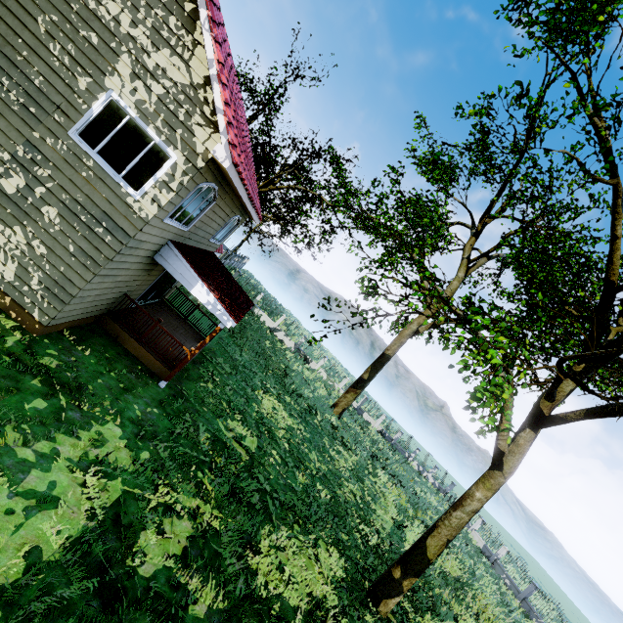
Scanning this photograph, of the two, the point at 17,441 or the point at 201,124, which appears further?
the point at 201,124

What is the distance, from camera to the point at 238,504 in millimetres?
8236

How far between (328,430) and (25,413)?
17.2 meters

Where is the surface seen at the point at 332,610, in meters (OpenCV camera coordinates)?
(0.53, 7.77, 8.10)

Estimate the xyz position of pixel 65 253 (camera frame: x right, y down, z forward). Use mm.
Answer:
(-5809, -1356, 7362)

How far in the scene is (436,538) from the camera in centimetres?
1012

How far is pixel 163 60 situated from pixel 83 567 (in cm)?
977

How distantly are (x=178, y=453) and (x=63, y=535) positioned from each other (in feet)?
11.4

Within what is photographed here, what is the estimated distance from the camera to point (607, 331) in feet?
38.5

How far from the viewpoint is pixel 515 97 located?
1661cm

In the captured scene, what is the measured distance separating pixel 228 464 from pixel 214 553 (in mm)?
2811

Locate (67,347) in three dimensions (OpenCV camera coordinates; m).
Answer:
(-6.34, 0.95, 8.13)

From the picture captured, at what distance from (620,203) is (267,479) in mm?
14466

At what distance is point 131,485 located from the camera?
6.52 m

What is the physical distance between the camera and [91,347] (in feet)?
29.0

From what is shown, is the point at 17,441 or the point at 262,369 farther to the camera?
the point at 262,369

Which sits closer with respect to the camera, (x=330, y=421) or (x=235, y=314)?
(x=235, y=314)

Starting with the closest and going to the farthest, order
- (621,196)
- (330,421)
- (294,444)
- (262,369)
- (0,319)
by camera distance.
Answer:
(0,319)
(621,196)
(294,444)
(262,369)
(330,421)

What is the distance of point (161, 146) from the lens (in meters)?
7.27

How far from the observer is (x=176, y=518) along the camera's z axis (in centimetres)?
675

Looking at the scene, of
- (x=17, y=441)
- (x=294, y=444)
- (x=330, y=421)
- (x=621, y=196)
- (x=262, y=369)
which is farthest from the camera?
(x=330, y=421)

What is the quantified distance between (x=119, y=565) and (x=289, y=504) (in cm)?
640

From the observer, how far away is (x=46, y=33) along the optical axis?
679 centimetres
